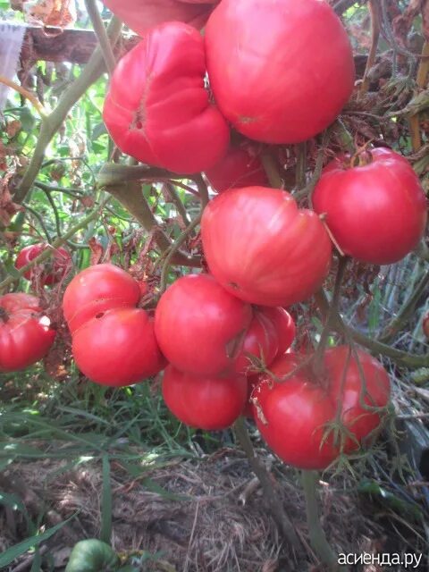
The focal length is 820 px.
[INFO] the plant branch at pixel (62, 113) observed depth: 0.669m
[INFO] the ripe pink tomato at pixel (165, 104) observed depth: 0.474m
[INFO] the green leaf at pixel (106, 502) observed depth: 0.730m
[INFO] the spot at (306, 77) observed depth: 0.463m
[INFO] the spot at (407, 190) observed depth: 0.475m
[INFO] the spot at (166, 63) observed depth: 0.469m
